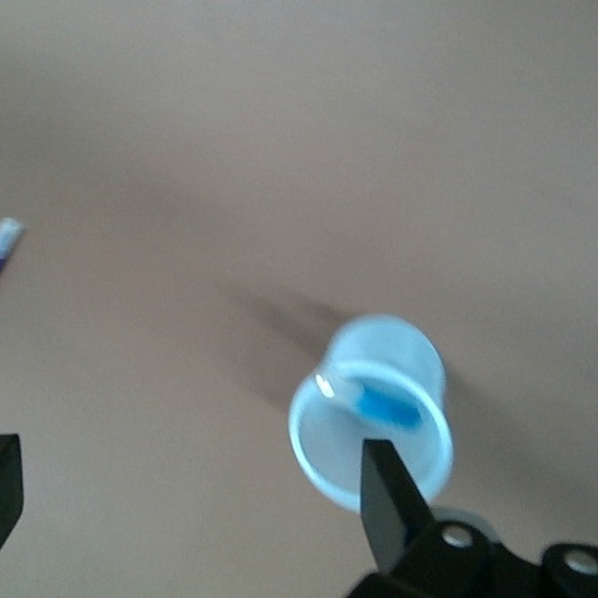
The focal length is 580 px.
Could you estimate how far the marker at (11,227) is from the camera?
That's 19.5 inches.
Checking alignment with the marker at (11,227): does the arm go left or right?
Left, as far as I can tell.
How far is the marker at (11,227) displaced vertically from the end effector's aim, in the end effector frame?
That's 1.3 inches up, gripper frame.
